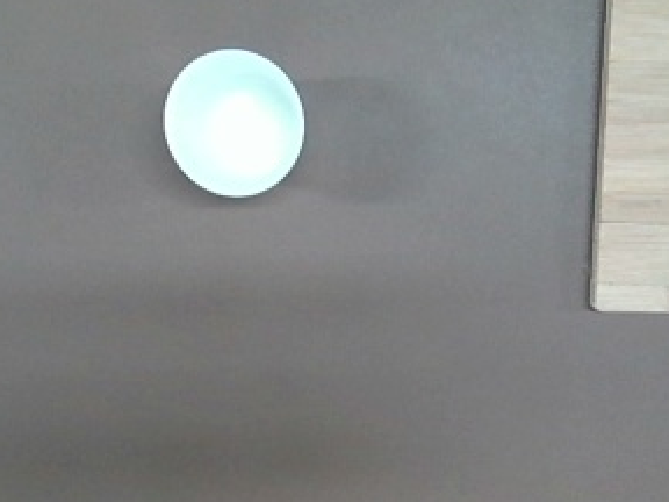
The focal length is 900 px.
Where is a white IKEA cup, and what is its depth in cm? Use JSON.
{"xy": [235, 112], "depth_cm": 50.1}
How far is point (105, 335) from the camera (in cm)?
59.2
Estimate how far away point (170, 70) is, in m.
0.55
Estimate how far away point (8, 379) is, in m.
0.60
